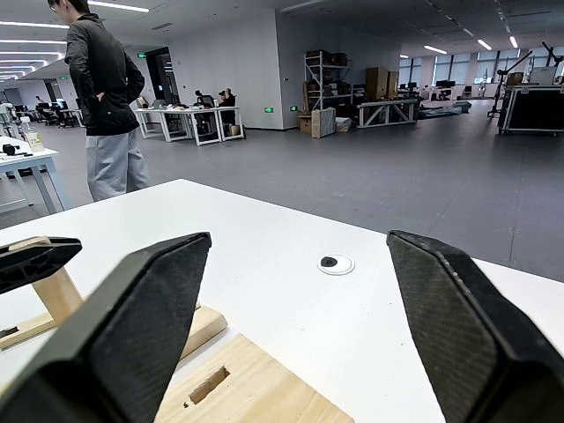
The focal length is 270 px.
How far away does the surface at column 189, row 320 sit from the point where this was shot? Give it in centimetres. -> 8.4 centimetres or so.
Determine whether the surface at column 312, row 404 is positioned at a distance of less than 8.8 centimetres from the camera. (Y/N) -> N
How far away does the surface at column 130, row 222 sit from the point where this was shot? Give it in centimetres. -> That's 62.9 centimetres.
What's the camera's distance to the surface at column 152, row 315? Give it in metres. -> The surface at column 152, row 315 sits about 0.066 metres away.
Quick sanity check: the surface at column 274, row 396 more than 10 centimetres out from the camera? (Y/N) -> Y
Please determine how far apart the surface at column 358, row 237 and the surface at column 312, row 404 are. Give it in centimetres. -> Around 32.6 centimetres, point to point.
